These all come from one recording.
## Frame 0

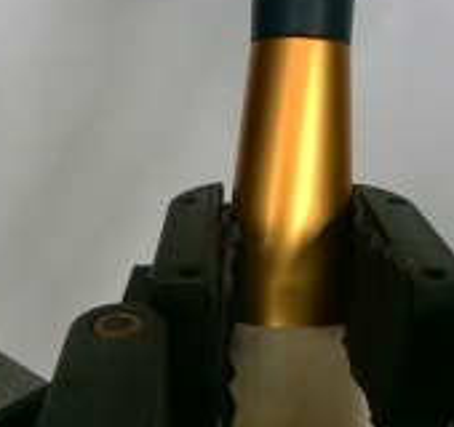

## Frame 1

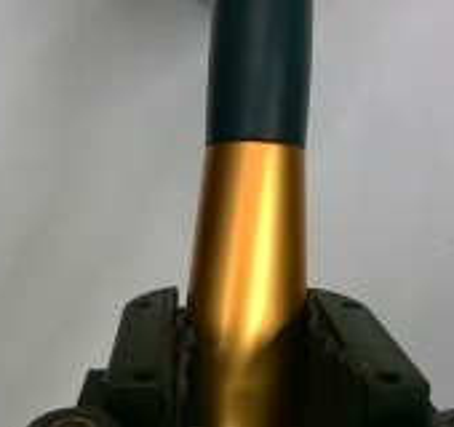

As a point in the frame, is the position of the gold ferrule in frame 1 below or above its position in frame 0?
below
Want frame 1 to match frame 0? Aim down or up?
down
